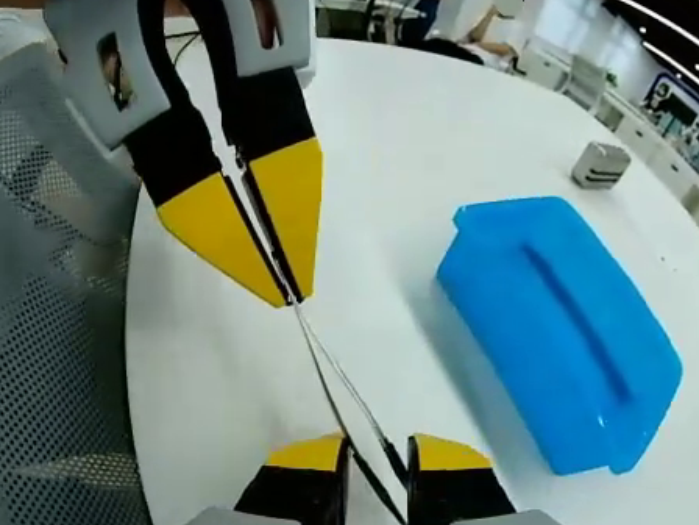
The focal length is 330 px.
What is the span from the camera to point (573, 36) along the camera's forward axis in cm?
321.2

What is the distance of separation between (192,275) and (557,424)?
0.731 feet

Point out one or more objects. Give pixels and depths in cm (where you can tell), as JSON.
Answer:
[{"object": "white table", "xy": [387, 142], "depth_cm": 32.0}, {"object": "tweezers", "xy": [395, 461]}, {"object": "blue container", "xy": [559, 330]}]

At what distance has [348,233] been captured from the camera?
229 mm

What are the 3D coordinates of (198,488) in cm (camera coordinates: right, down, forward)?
(-7.2, 10.2, 11.4)

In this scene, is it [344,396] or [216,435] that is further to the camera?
[344,396]

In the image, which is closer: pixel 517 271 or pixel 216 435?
pixel 216 435

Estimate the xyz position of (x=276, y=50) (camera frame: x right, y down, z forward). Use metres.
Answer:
(-0.021, -0.058, 0.075)

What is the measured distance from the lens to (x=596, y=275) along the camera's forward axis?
7.79 inches

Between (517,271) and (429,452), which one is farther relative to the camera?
(517,271)

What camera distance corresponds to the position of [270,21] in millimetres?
74

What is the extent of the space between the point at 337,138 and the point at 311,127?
0.787 feet

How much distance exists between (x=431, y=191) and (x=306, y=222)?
0.685 ft

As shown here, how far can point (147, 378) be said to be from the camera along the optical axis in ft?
0.46

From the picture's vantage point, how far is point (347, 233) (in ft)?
0.75

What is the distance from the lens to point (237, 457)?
0.13 meters

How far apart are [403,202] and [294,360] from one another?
0.16 metres

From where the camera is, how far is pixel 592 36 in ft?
10.25
